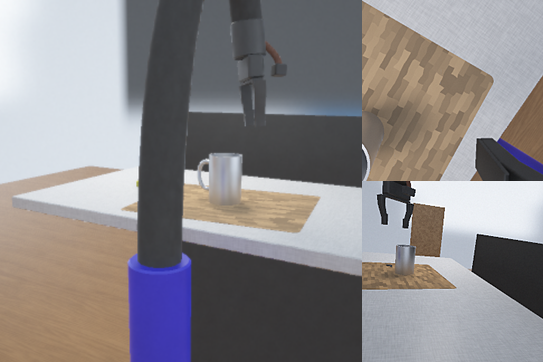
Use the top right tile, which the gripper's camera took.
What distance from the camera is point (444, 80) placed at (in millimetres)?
293

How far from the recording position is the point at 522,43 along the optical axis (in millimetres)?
333

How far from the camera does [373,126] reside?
0.216 m

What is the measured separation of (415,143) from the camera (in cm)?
28.5

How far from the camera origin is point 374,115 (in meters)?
0.258

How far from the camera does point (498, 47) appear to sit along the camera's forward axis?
319 millimetres

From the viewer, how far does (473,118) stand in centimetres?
31.4

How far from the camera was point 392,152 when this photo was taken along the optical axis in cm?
27.4

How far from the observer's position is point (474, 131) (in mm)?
317
